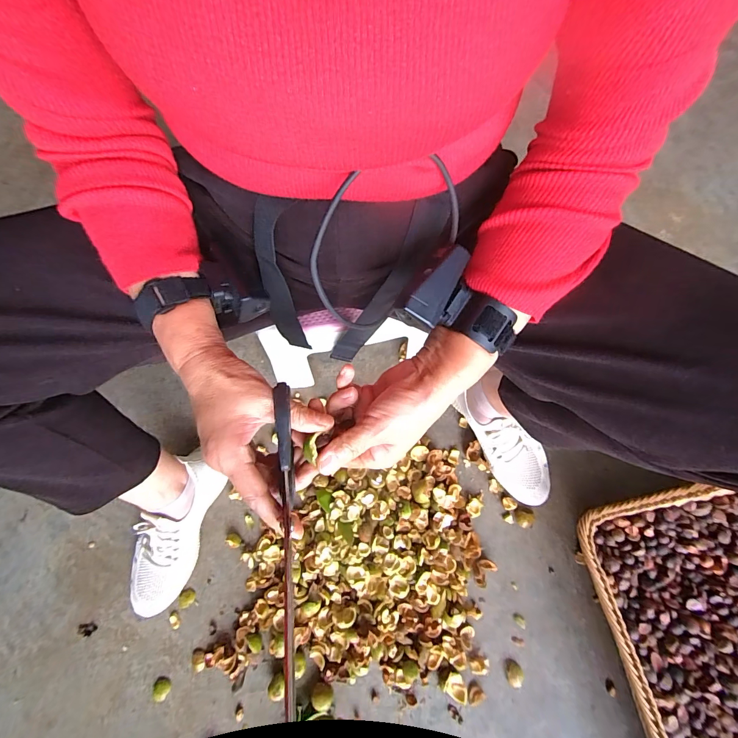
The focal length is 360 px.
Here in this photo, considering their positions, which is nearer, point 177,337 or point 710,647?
point 177,337

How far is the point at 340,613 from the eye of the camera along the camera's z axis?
0.532m

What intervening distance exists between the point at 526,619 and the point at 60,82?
2.538 ft

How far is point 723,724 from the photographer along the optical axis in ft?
1.536

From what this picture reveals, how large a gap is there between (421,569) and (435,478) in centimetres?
13.6

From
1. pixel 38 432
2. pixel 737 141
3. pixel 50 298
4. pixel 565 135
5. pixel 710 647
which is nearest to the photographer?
pixel 565 135

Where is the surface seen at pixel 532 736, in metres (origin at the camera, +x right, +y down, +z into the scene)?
(0.230, 0.516, 0.505)

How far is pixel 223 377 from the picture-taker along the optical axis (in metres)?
0.270

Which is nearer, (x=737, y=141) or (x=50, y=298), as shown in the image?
(x=50, y=298)

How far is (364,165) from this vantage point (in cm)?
22.7

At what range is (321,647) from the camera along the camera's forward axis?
52.7cm

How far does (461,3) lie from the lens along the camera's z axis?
15.5 cm

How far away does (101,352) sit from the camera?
31.3cm

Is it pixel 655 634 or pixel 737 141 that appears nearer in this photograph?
pixel 655 634

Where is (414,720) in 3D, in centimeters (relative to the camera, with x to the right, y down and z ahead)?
(6.4, 49.8, 51.1)

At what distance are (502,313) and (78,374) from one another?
35.6 centimetres

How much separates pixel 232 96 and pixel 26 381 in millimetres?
268

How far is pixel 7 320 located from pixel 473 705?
702 millimetres

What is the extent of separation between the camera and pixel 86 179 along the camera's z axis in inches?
10.50

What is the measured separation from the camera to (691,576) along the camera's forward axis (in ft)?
1.731

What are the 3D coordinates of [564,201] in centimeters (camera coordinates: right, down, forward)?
(14.6, -12.5, 26.8)

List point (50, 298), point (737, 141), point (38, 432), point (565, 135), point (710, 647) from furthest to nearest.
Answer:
point (737, 141) → point (710, 647) → point (38, 432) → point (50, 298) → point (565, 135)

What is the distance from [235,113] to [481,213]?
0.237 metres
